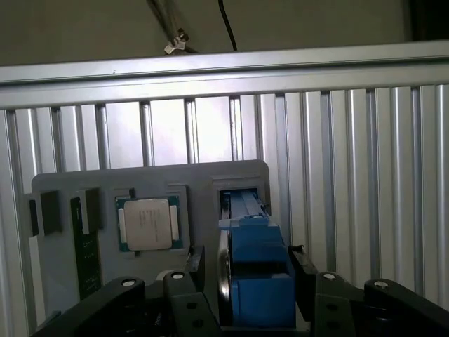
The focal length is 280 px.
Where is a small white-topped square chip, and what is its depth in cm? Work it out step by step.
Location: (147, 215)
Edges: (145, 200), (150, 249)
Apparent size = √((150 − 145)² + (249 − 200)²) = 49 px
True size ≈ 4.1 cm
Distance = focal length × true size ÷ apparent size = 280 × 4.1 ÷ 49 = 23.4 cm
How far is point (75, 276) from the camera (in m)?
0.213
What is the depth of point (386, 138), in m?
0.243
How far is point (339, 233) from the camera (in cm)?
24.6
